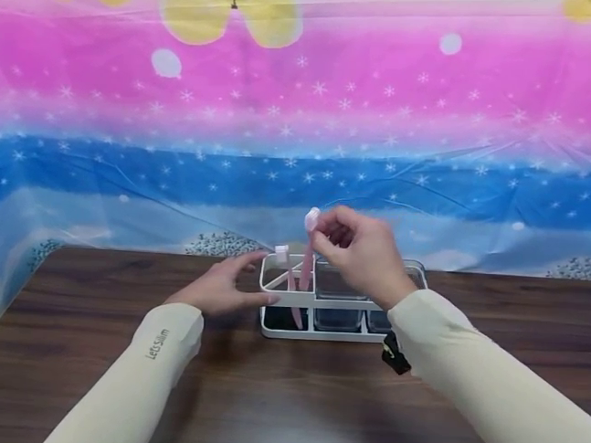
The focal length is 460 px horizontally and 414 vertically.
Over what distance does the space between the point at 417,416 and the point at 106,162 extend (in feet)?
1.948

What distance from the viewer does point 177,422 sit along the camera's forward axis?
541mm

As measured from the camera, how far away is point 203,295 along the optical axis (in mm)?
537

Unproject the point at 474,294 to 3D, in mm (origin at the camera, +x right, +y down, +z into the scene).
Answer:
(292, 134, 746)

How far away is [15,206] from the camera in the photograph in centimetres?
73.5

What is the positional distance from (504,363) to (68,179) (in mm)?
674

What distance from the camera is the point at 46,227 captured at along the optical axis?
0.783 metres

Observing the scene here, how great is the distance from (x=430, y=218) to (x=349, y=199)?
5.35 inches

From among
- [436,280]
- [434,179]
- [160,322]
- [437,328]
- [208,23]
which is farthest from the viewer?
[436,280]

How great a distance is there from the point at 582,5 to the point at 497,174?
0.249m

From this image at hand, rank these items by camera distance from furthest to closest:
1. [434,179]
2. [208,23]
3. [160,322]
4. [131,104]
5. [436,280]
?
[436,280] → [434,179] → [131,104] → [208,23] → [160,322]

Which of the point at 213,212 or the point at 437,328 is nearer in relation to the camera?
the point at 437,328

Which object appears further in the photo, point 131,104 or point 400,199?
point 400,199

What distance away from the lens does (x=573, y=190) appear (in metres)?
0.685

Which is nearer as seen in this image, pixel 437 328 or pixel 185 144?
pixel 437 328

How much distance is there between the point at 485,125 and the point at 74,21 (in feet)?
1.839

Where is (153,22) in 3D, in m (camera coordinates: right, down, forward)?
(-0.175, -0.271, 0.568)

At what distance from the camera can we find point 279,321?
66.6 centimetres

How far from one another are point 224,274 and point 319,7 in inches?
14.97

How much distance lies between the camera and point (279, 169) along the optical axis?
688 mm

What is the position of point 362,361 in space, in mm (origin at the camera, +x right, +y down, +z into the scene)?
(95, 219, 639)

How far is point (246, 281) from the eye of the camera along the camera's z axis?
68.1cm

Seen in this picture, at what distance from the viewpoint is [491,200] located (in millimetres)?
709
